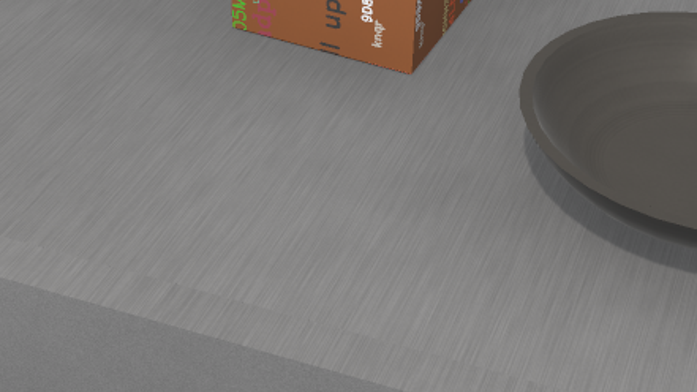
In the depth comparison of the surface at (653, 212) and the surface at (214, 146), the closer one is the surface at (653, 212).
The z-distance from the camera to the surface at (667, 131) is 12.8 inches.
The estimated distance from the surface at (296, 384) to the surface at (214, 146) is 3.0 inches.
